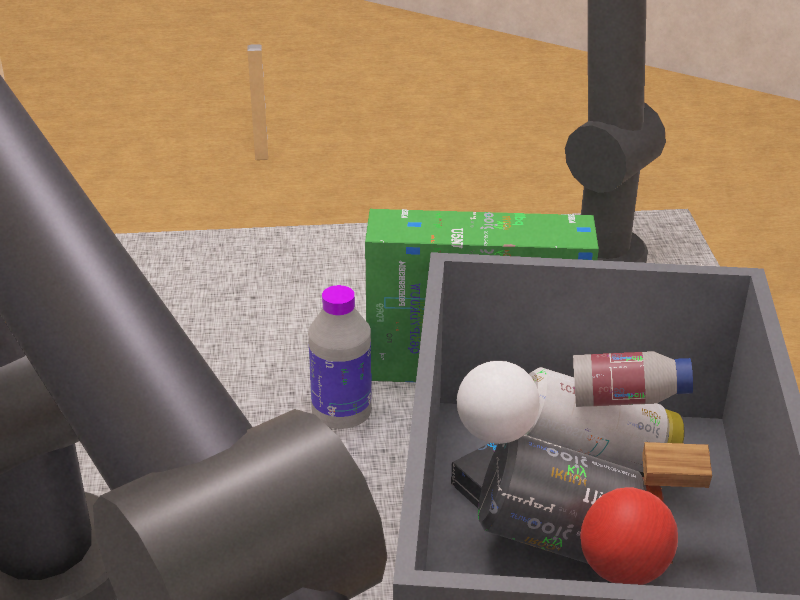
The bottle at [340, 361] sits 114 cm from the camera.
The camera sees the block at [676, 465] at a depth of 100 cm.
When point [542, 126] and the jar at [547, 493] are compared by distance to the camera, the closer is the jar at [547, 493].
